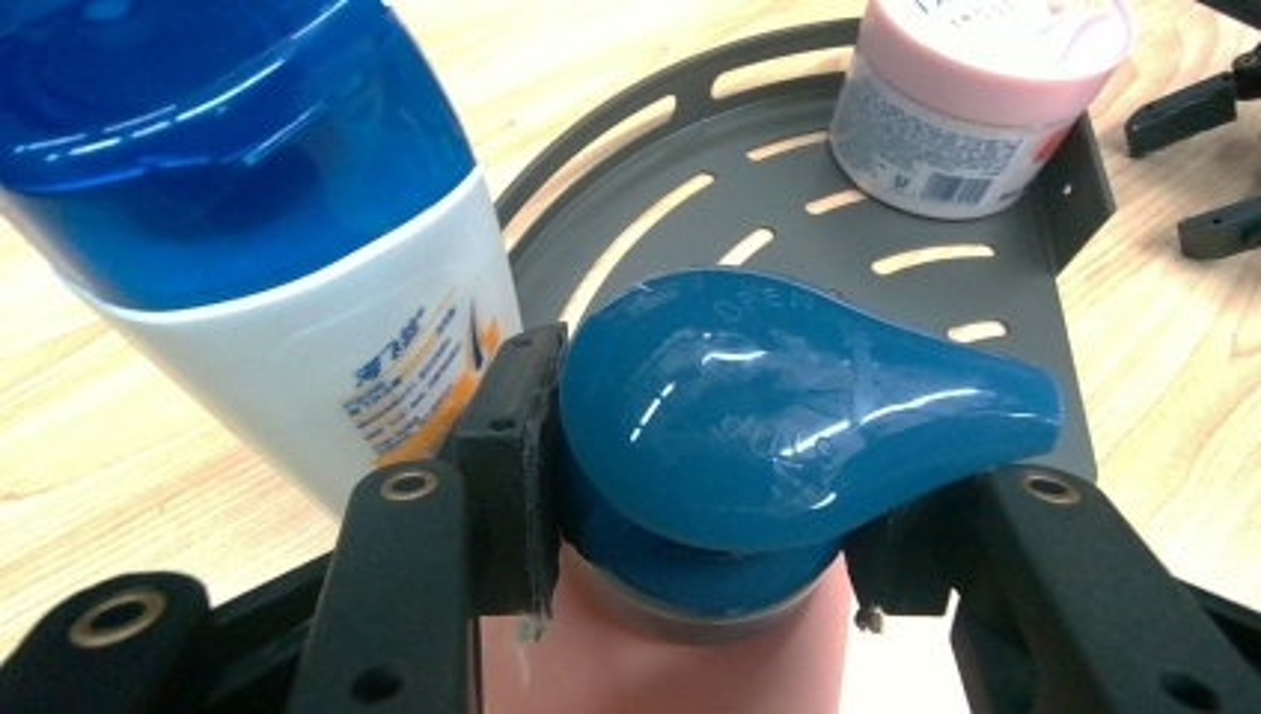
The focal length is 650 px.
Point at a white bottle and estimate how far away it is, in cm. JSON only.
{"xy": [248, 200], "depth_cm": 6.7}
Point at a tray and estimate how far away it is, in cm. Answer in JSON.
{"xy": [688, 179], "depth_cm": 28.8}
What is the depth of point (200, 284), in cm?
7.0
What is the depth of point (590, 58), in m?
0.338
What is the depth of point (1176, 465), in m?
0.223
